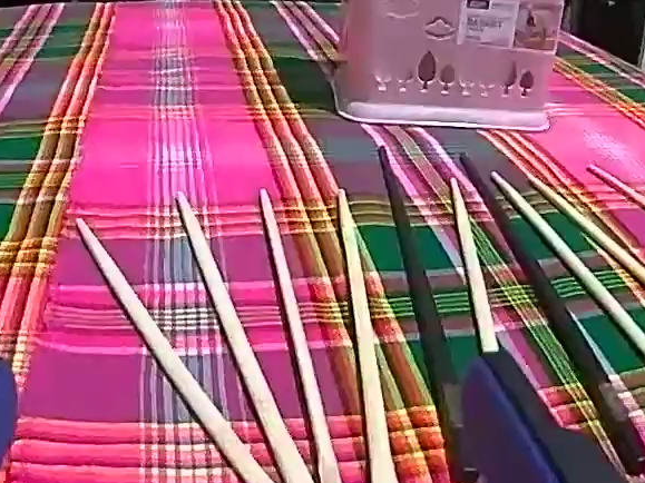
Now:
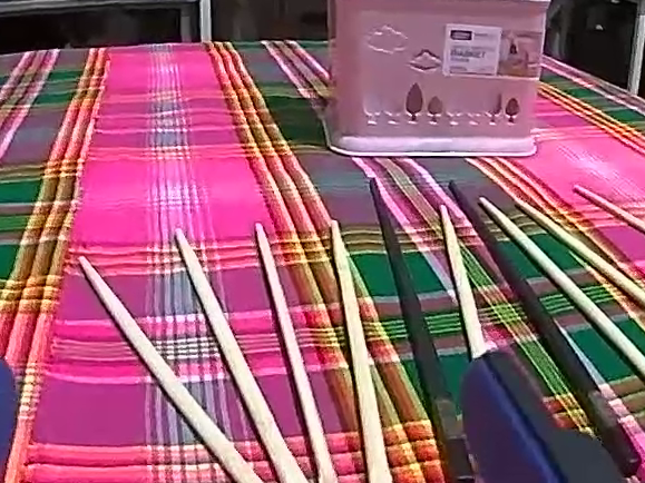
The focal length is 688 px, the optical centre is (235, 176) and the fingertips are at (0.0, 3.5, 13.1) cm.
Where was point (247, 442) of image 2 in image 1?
[245, 422]
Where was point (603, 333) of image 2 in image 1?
[614, 321]
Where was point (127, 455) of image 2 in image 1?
[120, 433]
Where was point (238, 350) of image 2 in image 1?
[238, 322]
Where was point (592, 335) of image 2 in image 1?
[603, 322]
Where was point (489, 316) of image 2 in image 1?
[499, 297]
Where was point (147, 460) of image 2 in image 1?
[140, 438]
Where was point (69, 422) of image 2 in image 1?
[61, 395]
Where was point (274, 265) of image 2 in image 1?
[278, 233]
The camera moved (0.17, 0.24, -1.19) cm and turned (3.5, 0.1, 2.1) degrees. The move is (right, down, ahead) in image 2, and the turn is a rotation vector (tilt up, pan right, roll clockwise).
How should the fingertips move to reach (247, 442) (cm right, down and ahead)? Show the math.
Same point in image 1: (245, 422)
Lens distortion: too large to triangulate
Depth by eye ≈ 21.1 cm
Right of the camera ≈ 0.4 cm
Down from the camera ≈ 8.6 cm
From the fingertips = (right, down, depth) - fingertips = (0.4, 8.6, 21.1) - (0.0, 3.5, 13.1) = (0.4, 5.1, 8.0) cm
Is that point where the fingertips would close? no
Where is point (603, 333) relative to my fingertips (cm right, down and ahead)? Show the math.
Same point in image 1: (614, 321)
Lens distortion: too large to triangulate
Depth by eye ≈ 25.2 cm
Right of the camera ≈ 15.4 cm
Down from the camera ≈ 6.6 cm
From the fingertips = (right, down, depth) - fingertips = (15.4, 6.6, 25.2) - (0.0, 3.5, 13.1) = (15.4, 3.1, 12.1) cm
Is that point where the fingertips would close? no
